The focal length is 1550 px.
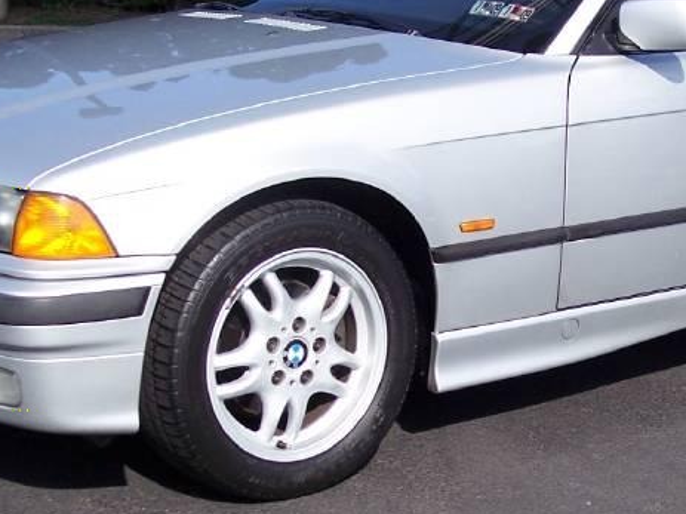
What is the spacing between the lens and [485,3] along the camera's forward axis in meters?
4.40

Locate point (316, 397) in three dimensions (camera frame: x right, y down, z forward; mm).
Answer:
(-66, 356, 3943)

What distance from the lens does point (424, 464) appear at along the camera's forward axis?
406cm

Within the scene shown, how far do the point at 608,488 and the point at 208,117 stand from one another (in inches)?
54.1

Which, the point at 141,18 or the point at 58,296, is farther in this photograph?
the point at 141,18

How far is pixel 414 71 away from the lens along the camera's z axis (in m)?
3.97

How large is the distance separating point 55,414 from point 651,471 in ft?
5.09

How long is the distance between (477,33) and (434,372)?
977 mm

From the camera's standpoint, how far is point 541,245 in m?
4.05

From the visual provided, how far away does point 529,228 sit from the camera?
13.2ft

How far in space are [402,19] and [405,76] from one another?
590 mm

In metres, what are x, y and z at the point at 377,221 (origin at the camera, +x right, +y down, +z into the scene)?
(0.09, -0.09, 3.92)

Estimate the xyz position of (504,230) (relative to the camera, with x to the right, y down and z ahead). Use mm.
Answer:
(417, -69, 3975)

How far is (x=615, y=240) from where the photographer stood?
4198 mm

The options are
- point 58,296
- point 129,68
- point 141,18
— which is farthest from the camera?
point 141,18

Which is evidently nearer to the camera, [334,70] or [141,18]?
[334,70]

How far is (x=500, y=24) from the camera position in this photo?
4.30 meters

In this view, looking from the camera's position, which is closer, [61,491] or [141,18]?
[61,491]

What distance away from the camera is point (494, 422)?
438cm

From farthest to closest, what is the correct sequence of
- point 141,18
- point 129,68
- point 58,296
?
1. point 141,18
2. point 129,68
3. point 58,296

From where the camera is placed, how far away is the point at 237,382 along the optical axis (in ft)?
12.1

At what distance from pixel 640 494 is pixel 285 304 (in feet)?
3.36

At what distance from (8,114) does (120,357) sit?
0.68 m
